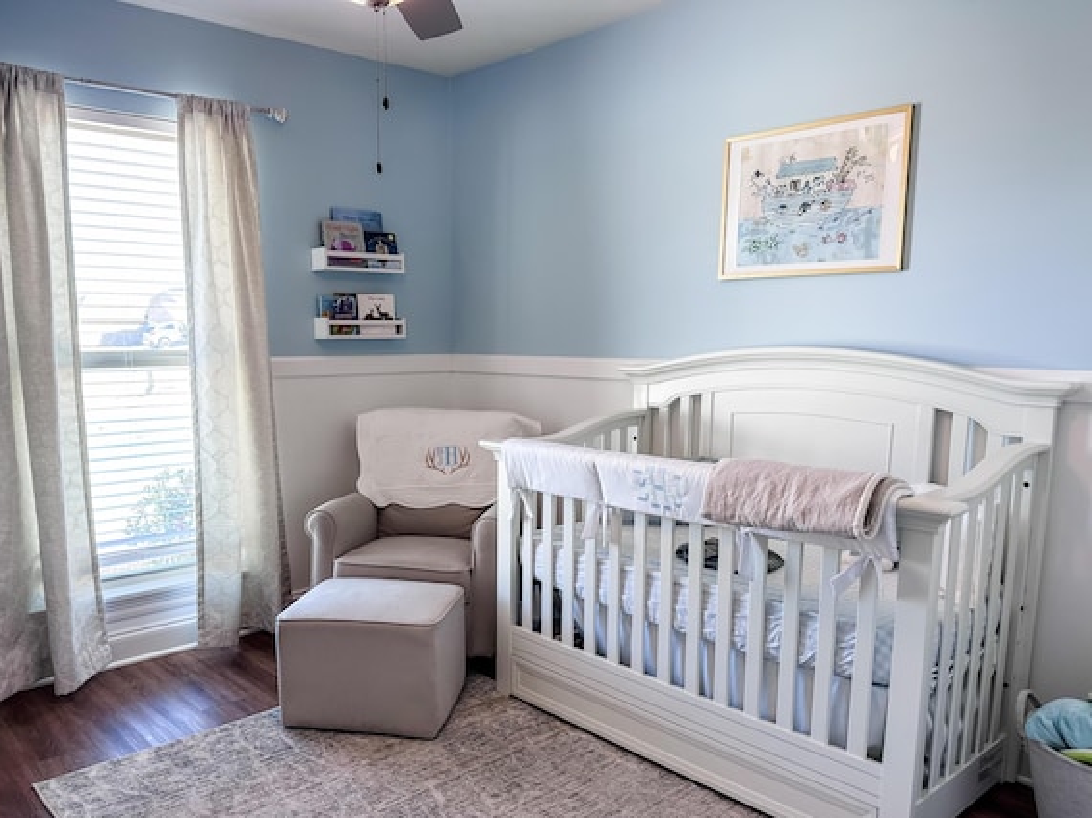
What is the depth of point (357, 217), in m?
3.877
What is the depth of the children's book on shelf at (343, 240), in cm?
378.5
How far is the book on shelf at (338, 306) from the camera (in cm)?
384.8
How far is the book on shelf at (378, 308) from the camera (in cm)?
395.3
